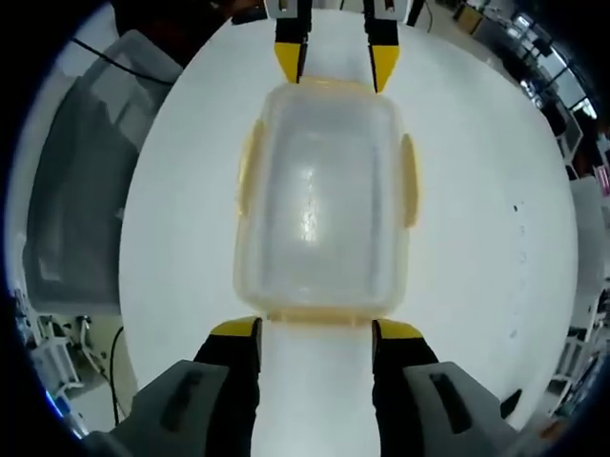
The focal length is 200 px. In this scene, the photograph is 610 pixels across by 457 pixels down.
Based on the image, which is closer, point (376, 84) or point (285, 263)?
point (376, 84)

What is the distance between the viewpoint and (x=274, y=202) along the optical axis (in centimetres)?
19.0

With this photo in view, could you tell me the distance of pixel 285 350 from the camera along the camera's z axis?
17.1 cm

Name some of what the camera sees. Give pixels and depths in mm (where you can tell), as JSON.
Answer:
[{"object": "container", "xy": [319, 200], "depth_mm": 191}, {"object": "side latch", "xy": [408, 176], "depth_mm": 196}, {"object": "chair", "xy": [76, 190]}]

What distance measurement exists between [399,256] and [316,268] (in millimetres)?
82

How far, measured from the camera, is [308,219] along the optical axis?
0.616ft

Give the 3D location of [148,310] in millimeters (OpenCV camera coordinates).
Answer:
(-202, 97, 170)

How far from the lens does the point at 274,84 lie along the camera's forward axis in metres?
0.211

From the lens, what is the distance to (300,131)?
0.200 meters

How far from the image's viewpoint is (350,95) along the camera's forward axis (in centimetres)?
21.0

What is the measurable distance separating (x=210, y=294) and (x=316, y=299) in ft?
0.349

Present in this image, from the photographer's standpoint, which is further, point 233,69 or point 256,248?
point 233,69

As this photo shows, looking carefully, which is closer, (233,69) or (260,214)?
(260,214)

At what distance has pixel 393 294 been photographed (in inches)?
7.09

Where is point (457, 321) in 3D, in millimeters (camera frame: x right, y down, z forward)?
(170, 106, 176)

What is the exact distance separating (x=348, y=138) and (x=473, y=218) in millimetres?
181

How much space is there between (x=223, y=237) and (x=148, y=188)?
0.449 ft

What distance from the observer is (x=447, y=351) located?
0.171m
